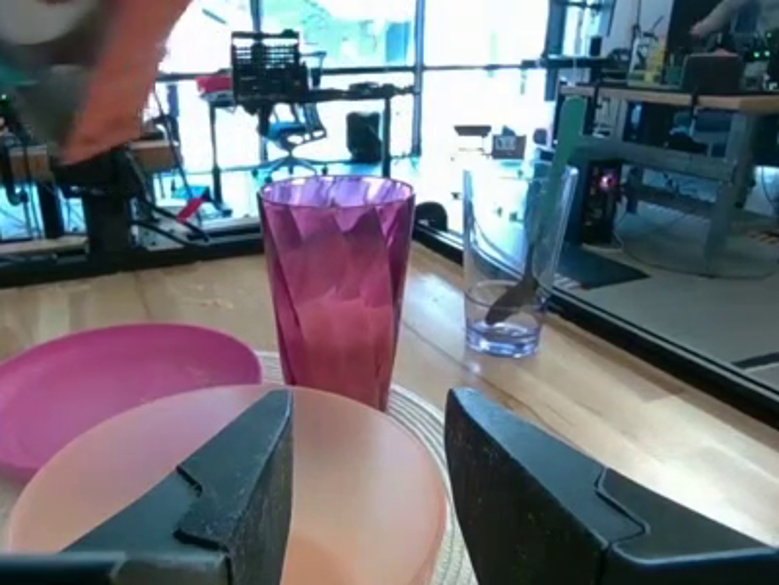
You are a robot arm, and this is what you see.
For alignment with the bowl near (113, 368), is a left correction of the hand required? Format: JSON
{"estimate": true}
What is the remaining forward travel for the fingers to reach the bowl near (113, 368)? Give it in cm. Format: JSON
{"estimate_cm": 34.2}
